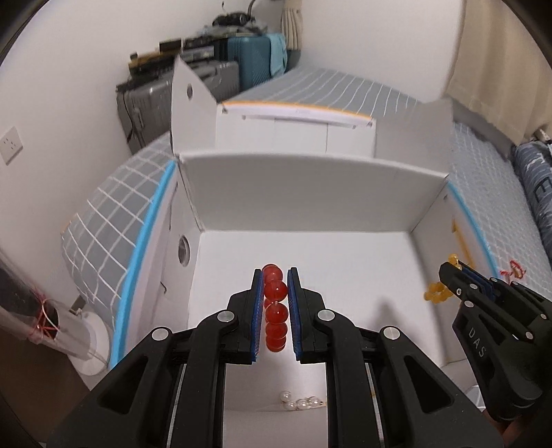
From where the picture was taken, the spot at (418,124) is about twenty-seven centimetres away.
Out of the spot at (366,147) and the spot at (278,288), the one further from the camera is the spot at (366,147).
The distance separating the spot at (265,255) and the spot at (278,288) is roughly fourteen centimetres.
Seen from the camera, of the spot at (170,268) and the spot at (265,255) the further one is the spot at (265,255).
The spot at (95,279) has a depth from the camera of twenty-two centimetres.
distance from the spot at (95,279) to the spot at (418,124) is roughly fifty-six centimetres
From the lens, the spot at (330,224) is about twenty-eight centimetres away.
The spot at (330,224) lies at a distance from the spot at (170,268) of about twenty centimetres.
